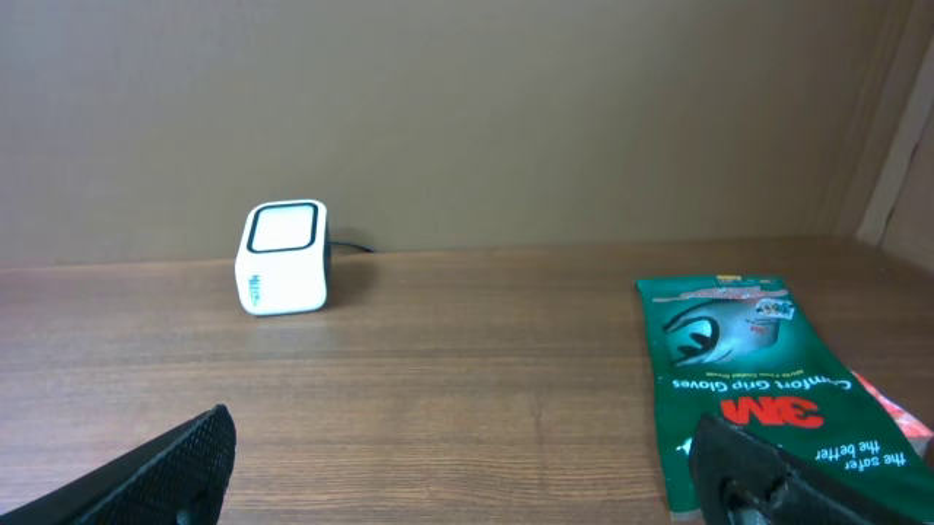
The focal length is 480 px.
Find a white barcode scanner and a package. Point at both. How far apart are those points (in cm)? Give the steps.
White barcode scanner: pixel (283, 255), depth ≈ 49.1 cm
Package: pixel (747, 366), depth ≈ 37.3 cm
Offset in the image plane ≈ 42.2 cm
Depth offset = 49.1 - 37.3 = 11.8 cm
Straight-line distance = sqrt(offset in the image plane^2 + depth offset^2) = sqrt(42.2^2 + 11.8^2) = 43.8 cm
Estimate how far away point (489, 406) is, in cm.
37.3
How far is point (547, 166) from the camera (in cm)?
60.2
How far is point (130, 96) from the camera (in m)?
0.550
